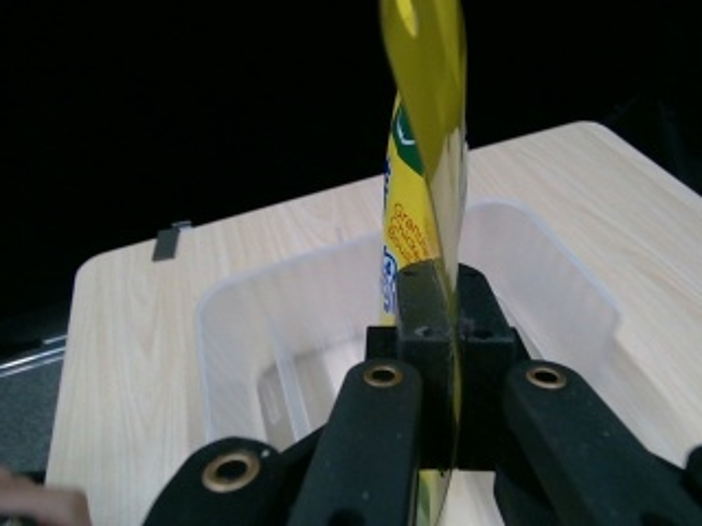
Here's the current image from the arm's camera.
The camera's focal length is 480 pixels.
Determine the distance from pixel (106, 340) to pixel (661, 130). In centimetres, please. 140.1 cm.
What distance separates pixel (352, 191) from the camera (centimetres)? 52.4 cm.
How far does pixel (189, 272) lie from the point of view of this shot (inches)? 18.4 in.
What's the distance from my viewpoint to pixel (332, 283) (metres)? 0.347 m.
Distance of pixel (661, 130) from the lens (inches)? 48.7 in.
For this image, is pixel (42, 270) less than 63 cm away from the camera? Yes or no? No.
